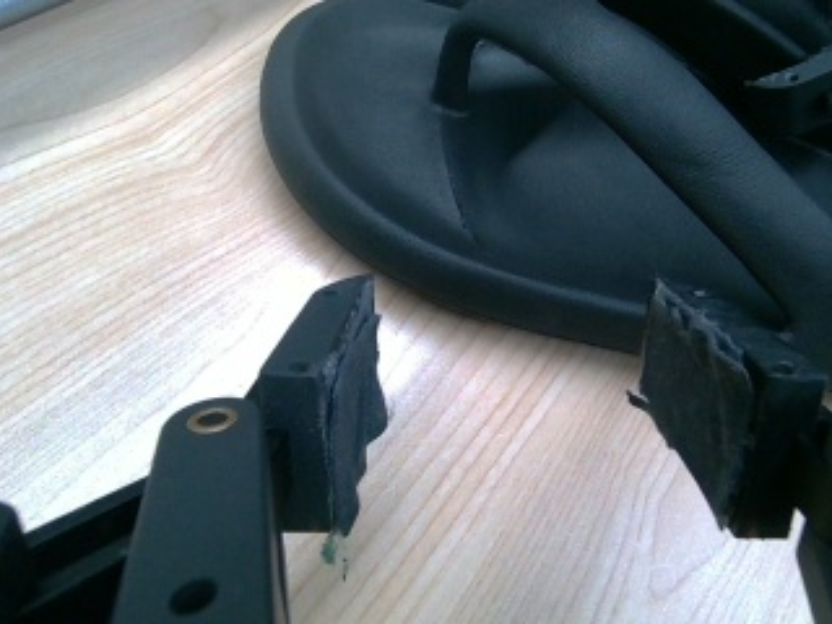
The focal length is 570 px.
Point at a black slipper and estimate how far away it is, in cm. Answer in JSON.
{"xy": [542, 175], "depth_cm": 17.6}
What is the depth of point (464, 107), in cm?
18.1
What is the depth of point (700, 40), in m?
0.203
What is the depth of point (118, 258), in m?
0.150
